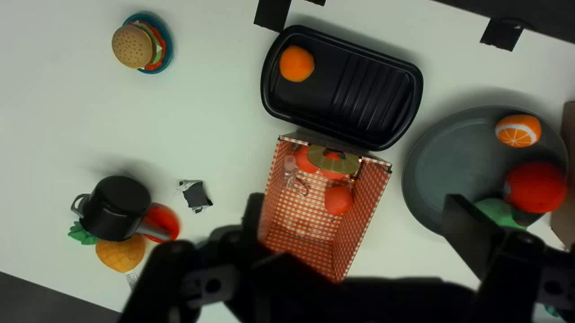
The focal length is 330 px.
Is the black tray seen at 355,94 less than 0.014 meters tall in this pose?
no

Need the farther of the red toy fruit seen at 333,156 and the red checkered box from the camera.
red checkered box

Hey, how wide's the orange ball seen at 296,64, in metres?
0.054

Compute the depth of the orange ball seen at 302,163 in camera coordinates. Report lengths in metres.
0.565

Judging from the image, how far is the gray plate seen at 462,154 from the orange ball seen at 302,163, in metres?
0.274

